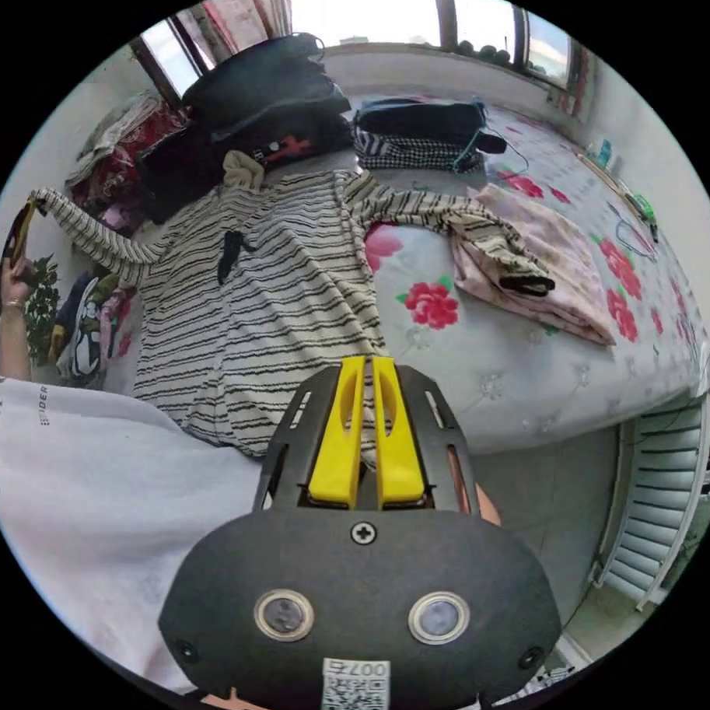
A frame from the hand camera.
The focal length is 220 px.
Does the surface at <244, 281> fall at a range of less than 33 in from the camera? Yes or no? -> Yes
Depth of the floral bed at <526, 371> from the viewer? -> Roughly 10.9 in
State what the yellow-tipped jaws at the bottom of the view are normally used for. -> gripping objects
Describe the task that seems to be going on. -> laying out or folding a striped shirt
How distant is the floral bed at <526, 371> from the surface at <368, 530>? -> Roughly 13.8 in
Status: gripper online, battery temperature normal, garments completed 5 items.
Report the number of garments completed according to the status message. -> 5 items
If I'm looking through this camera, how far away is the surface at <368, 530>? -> Roughly 1.7 in
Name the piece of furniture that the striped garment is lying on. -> the bed
